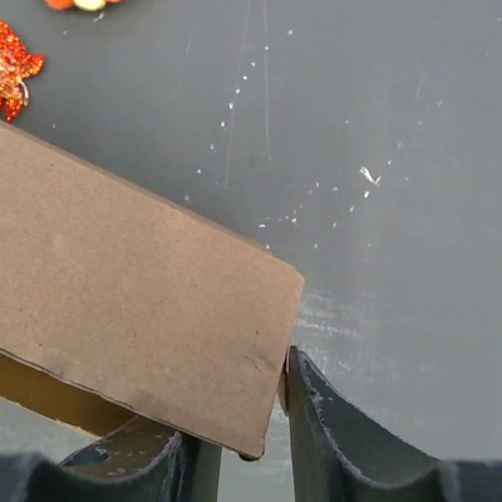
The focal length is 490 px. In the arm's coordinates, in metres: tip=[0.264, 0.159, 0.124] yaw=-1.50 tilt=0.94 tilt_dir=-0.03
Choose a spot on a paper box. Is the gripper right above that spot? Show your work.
Paper box: at (28, 271)
Going straight down, the gripper lands at: (257, 360)
Gap right in the picture ≈ -0.053 m
Gap up in the picture ≈ 0.022 m
Picture right, in the arm's axes = (cos(yaw), sin(yaw)) = (cos(-1.50), sin(-1.50)) = (0.071, -0.997)
Picture up, in the arm's axes = (-sin(yaw), cos(yaw)) = (0.997, 0.071)
Move = gap right × picture right + gap up × picture up = -0.053 × (0.071, -0.997) + 0.022 × (0.997, 0.071) = (0.018, 0.054) m
New position = tip + move = (0.264, 0.159) + (0.018, 0.054) = (0.282, 0.213) m
Length of the move = √(0.018² + 0.054²) = 0.057 m
Lined up (within 0.02 m)? 0.057 ≥ 0.02, so no
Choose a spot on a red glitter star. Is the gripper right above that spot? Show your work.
Red glitter star: at (0, 64)
Going straight down, the gripper lands at: (257, 360)
Gap right in the picture ≈ -0.113 m
Gap up in the picture ≈ 0.133 m
Picture right, in the arm's axes = (cos(yaw), sin(yaw)) = (cos(-1.50), sin(-1.50)) = (0.071, -0.997)
Picture up, in the arm's axes = (-sin(yaw), cos(yaw)) = (0.997, 0.071)
Move = gap right × picture right + gap up × picture up = -0.113 × (0.071, -0.997) + 0.133 × (0.997, 0.071) = (0.125, 0.122) m
New position = tip + move = (0.264, 0.159) + (0.125, 0.122) = (0.389, 0.281) m
Length of the move = √(0.125² + 0.122²) = 0.175 m
Lined up (within 0.02 m)? 0.175 ≥ 0.02, so no
